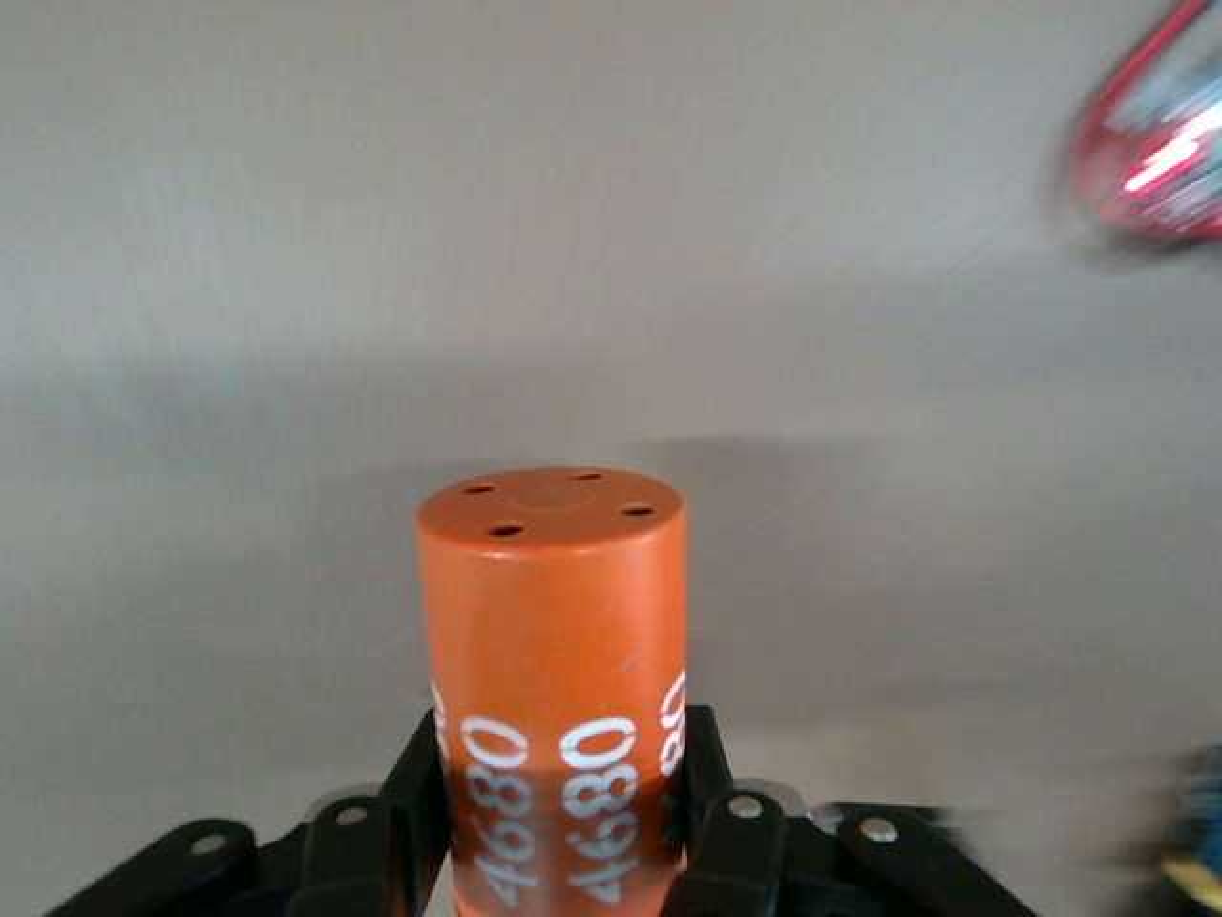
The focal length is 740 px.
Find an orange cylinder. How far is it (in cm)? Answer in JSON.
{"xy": [554, 568], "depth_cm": 10.8}
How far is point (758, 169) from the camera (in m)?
0.176
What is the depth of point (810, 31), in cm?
16.9
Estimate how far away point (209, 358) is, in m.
0.188
